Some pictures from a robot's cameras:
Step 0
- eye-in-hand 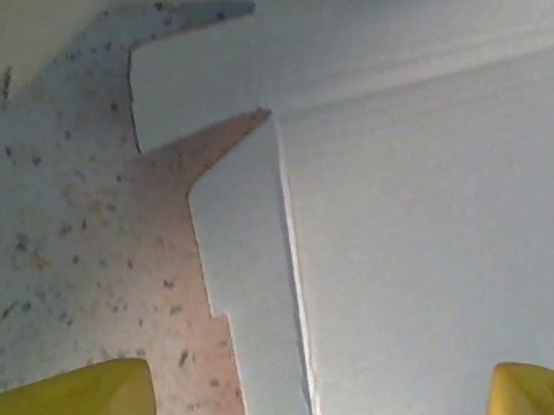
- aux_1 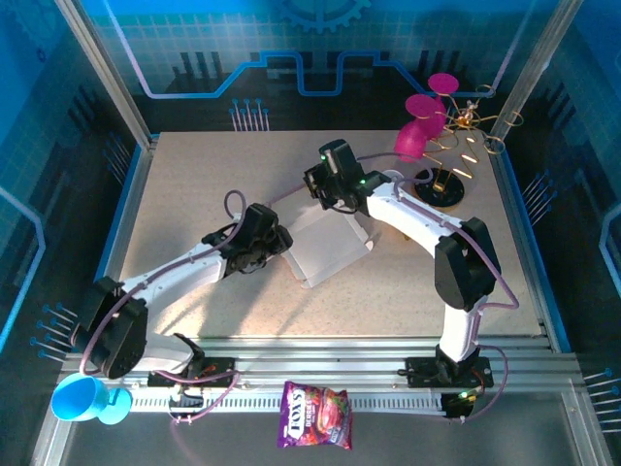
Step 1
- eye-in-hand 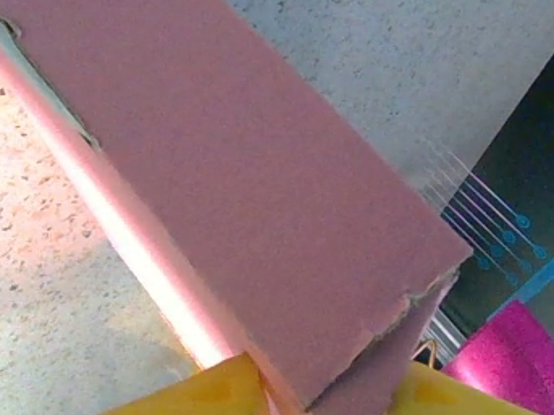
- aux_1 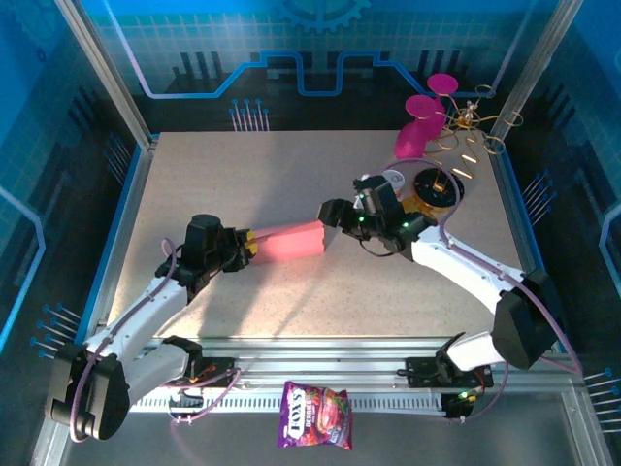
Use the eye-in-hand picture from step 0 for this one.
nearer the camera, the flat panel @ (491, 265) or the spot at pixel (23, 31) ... spot at pixel (23, 31)
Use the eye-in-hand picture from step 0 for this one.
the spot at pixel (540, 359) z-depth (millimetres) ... 244
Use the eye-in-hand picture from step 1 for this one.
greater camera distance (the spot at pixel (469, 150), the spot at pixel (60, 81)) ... spot at pixel (469, 150)
